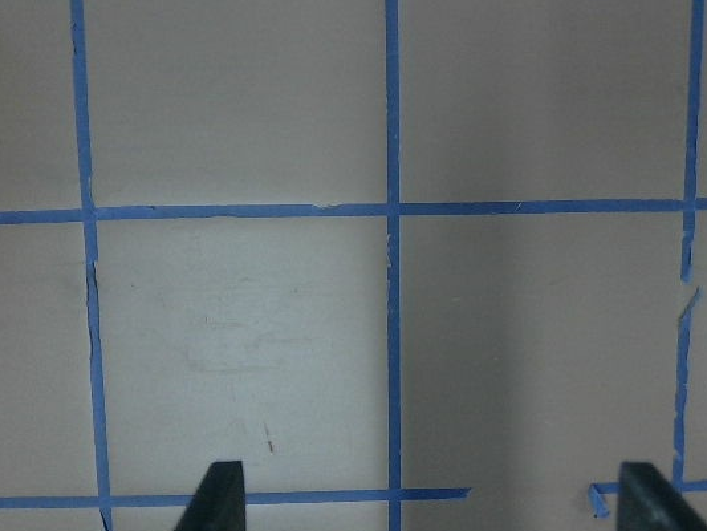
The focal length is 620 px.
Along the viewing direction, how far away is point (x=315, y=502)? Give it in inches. 20.4 in
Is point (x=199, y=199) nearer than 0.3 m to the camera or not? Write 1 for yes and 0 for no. 0
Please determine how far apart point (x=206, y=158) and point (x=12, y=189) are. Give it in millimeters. 153 mm
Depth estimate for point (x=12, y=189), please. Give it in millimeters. 492 mm
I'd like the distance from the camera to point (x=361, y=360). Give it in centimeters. 50.4 cm
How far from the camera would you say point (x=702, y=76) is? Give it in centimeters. 47.4 cm
